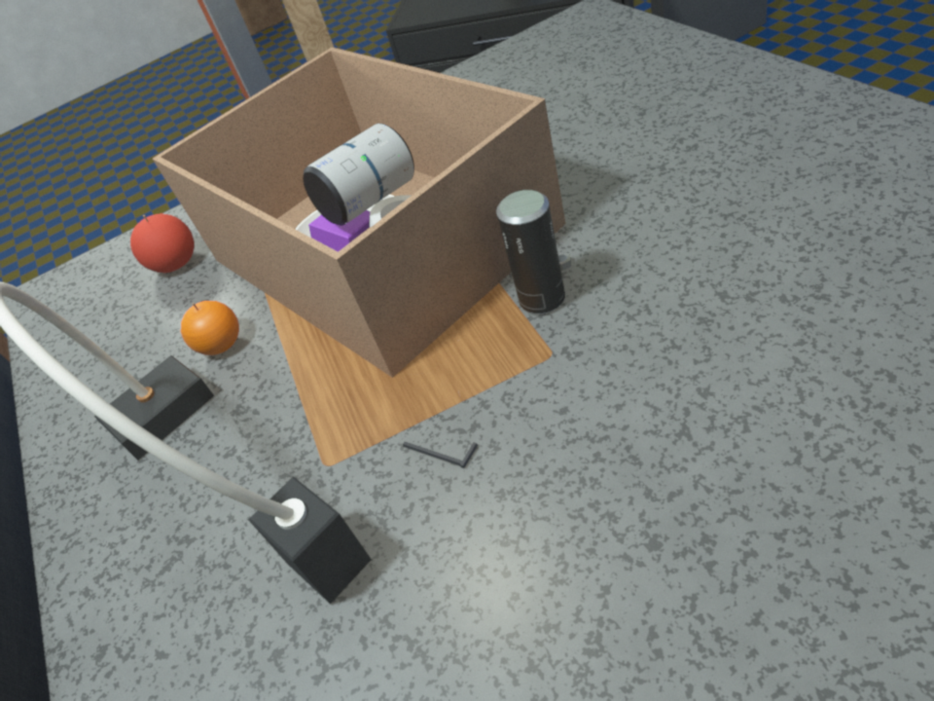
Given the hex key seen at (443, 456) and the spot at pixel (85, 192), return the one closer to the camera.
hex key seen at (443, 456)

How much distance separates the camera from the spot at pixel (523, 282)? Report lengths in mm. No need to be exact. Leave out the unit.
759

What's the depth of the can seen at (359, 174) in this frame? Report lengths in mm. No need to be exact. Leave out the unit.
774

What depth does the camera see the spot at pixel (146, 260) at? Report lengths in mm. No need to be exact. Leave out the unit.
982

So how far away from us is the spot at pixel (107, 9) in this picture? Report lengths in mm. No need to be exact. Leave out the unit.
3369

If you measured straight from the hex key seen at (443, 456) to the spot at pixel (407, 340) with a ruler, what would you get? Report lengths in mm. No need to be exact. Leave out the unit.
148

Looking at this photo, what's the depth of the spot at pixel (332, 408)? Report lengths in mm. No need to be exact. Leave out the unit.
769

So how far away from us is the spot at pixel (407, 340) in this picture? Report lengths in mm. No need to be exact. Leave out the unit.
771

